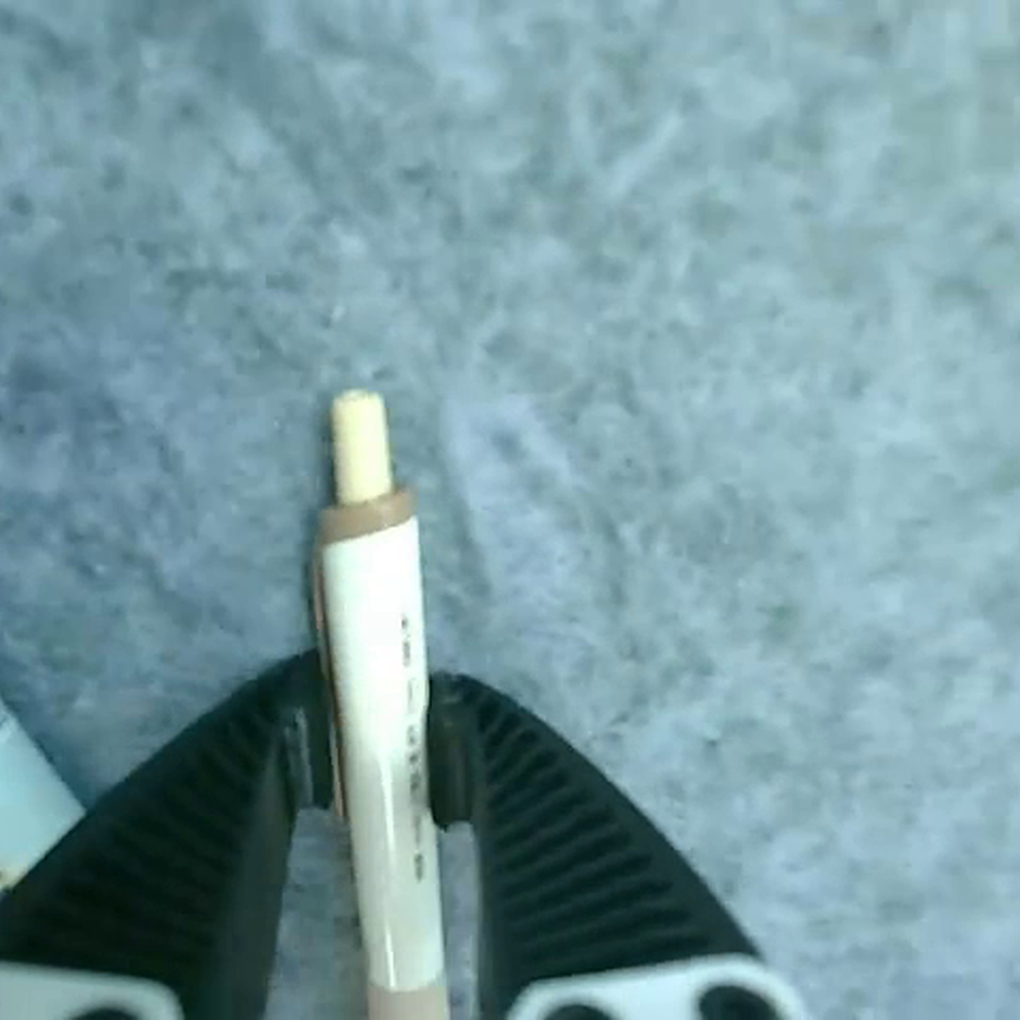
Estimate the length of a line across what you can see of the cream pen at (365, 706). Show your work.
Real span: about 1.2 cm
Edges: (329, 709), (427, 703)
Span in the image = sqrt((427 - 329)^2 + (709 - 703)^2) = 98 px
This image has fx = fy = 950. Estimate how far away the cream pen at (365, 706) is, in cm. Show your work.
Depth = focal length * real span / span in the image = 950 * 1.2 / 98 = 11.6 cm
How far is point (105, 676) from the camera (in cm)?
11.9
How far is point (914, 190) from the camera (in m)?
0.094
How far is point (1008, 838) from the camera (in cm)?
12.5
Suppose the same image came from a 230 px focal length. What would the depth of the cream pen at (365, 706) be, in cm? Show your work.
Depth = focal length * real span / span in the image = 230 * 1.2 / 98 = 2.8 cm
